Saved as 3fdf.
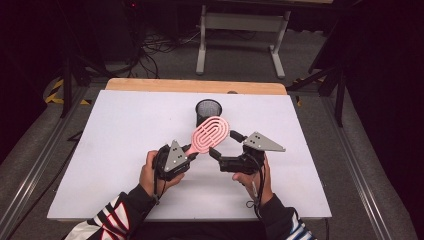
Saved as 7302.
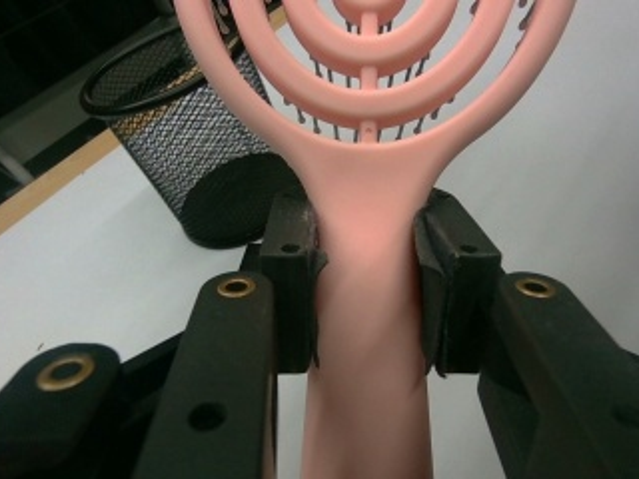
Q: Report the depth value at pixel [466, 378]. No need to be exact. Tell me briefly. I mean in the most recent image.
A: 0.17 m or so.
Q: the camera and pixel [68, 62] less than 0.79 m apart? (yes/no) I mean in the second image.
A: No
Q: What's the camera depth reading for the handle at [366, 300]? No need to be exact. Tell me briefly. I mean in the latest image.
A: Approximately 0.08 m.
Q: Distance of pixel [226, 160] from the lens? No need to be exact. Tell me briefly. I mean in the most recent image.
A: I'd say 0.23 m.
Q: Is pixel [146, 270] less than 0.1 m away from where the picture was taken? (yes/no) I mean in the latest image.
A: No
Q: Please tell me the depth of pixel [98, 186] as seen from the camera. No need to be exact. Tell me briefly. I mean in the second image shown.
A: Depth: 0.35 m.
